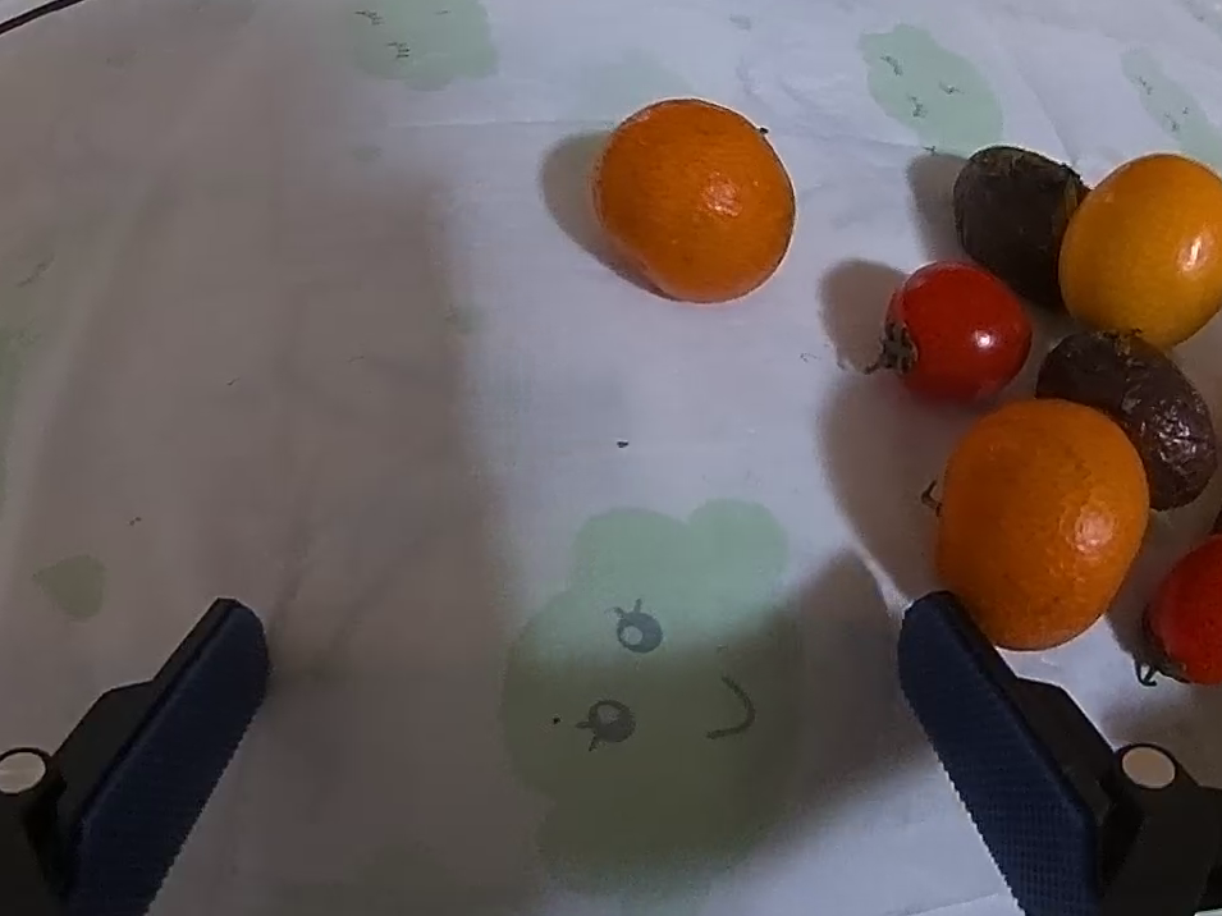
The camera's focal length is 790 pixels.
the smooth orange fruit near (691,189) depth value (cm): 13.2
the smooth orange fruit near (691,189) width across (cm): 3.9
